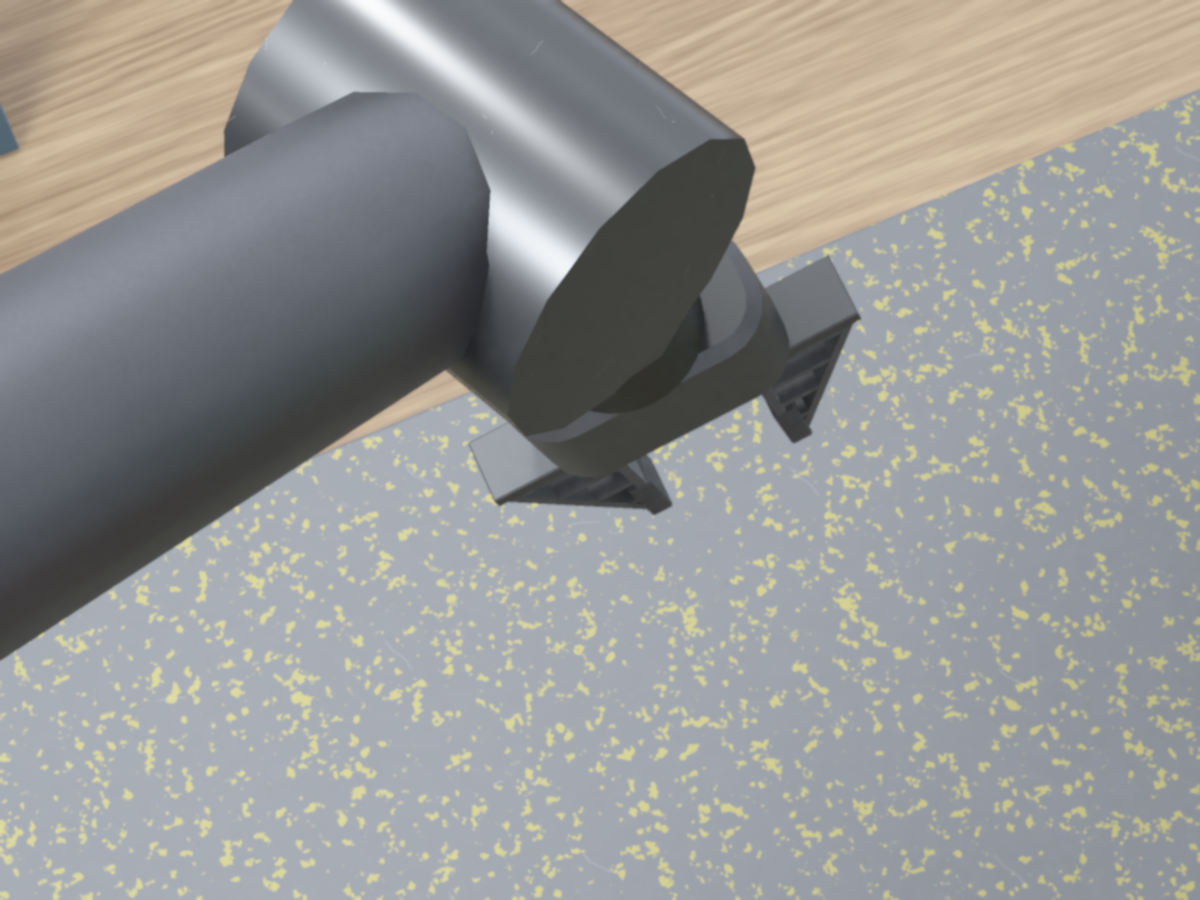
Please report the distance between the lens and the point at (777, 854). Maybe 100.2 cm.
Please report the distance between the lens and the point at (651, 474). Maybe 74.3 cm.
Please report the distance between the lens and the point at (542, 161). Maybe 49.5 cm.
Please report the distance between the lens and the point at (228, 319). Maybe 45.0 cm.
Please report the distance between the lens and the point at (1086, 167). Maybe 112.3 cm.
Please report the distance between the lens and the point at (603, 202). Maybe 49.0 cm.
